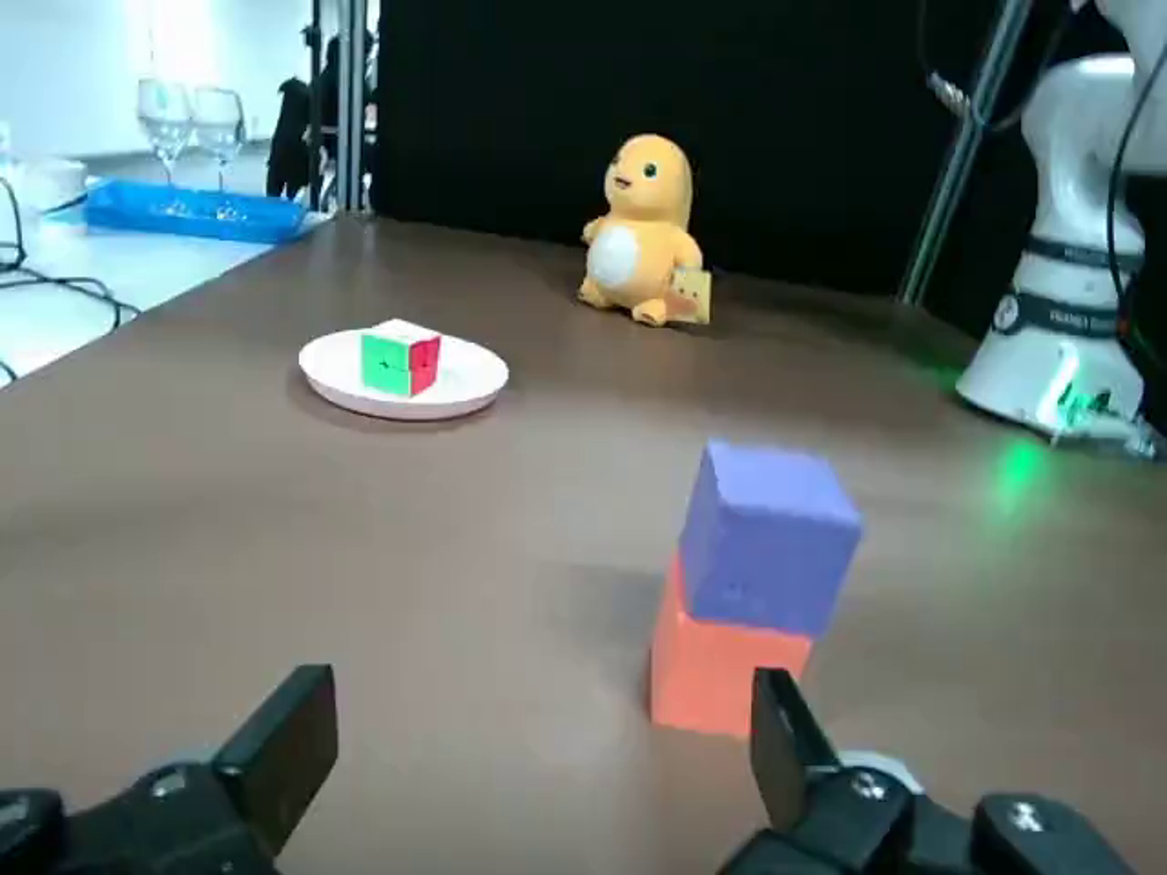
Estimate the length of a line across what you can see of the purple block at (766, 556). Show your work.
Real span: about 8.1 cm
Opposite edges: (756, 626), (783, 451)
Span in the image = sqrt((783 - 756)^2 + (626 - 451)^2) = 177 px
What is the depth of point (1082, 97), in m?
0.735
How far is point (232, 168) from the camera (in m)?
1.182
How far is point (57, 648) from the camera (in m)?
0.318
